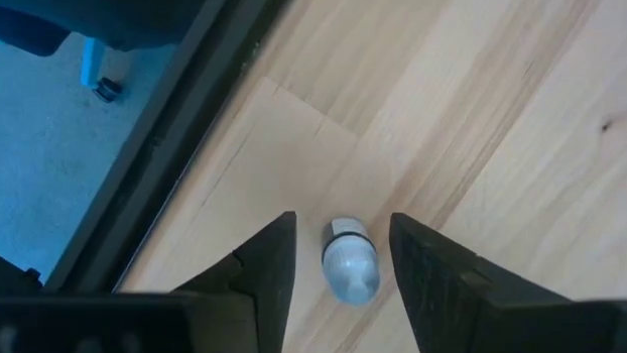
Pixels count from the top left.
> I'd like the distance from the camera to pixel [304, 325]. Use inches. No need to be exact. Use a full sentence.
Pixel [304, 325] has a depth from the camera of 5 in.
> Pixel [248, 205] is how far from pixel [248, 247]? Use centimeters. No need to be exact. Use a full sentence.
A string stretched from pixel [248, 247] to pixel [248, 205] would measure 4 cm.
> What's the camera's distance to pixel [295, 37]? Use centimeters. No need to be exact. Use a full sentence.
The distance from the camera to pixel [295, 37] is 11 cm.
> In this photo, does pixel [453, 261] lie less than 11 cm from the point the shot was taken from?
Yes.
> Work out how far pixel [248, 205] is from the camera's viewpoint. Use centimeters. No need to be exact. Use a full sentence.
From the viewpoint of this photo, pixel [248, 205] is 12 cm away.
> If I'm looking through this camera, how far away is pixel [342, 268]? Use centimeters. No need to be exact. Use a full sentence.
From where the picture was taken, pixel [342, 268] is about 9 cm away.
